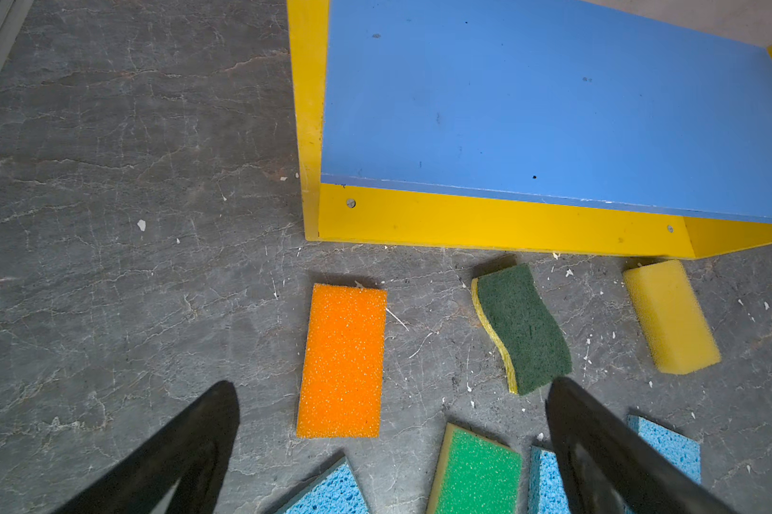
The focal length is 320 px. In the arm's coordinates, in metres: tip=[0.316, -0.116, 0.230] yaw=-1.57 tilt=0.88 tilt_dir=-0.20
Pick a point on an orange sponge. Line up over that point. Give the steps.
Orange sponge: at (345, 341)
Going straight down, the gripper lands at: (341, 375)
Error right in the image ≈ 0.002 m
Error up in the image ≈ 0.025 m
Image right, in the arm's axes = (cos(yaw), sin(yaw)) = (cos(-1.57), sin(-1.57)) = (0.001, -1.000)
Image up, in the arm's axes = (-sin(yaw), cos(yaw)) = (1.000, 0.001)
Move = error right × image right + error up × image up = 0.002 × (0.001, -1.000) + 0.025 × (1.000, 0.001) = (0.025, -0.002) m
New position = tip + move = (0.316, -0.116) + (0.025, -0.002) = (0.341, -0.118) m
Length of the move = √(0.025² + (-0.002)²) = 0.025 m
Already lined up (within 0.02 m)? 0.025 ≥ 0.02, so no
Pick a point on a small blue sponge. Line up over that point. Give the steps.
Small blue sponge: at (332, 498)
Going straight down, the gripper lands at: (341, 375)
Error right in the image ≈ 0.000 m
Error up in the image ≈ -0.084 m
Image right, in the arm's axes = (cos(yaw), sin(yaw)) = (cos(-1.57), sin(-1.57)) = (0.001, -1.000)
Image up, in the arm's axes = (-sin(yaw), cos(yaw)) = (1.000, 0.001)
Move = error right × image right + error up × image up = 0.000 × (0.001, -1.000) + (-0.084) × (1.000, 0.001) = (-0.084, 0.000) m
New position = tip + move = (0.316, -0.116) + (-0.084, 0.000) = (0.232, -0.116) m
Length of the move = √((-0.084)² + 0.000²) = 0.084 m
Already lined up (within 0.02 m)? 0.084 ≥ 0.02, so no
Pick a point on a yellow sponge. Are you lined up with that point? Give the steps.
Yellow sponge: at (675, 327)
Going straight down, the gripper lands at: (341, 375)
Error right in the image ≈ 0.371 m
Error up in the image ≈ 0.041 m
Image right, in the arm's axes = (cos(yaw), sin(yaw)) = (cos(-1.57), sin(-1.57)) = (0.001, -1.000)
Image up, in the arm's axes = (-sin(yaw), cos(yaw)) = (1.000, 0.001)
Move = error right × image right + error up × image up = 0.371 × (0.001, -1.000) + 0.041 × (1.000, 0.001) = (0.041, -0.371) m
New position = tip + move = (0.316, -0.116) + (0.041, -0.371) = (0.357, -0.487) m
Length of the move = √(0.041² + (-0.371)²) = 0.373 m
Lined up (within 0.02 m)? 0.373 ≥ 0.02, so no
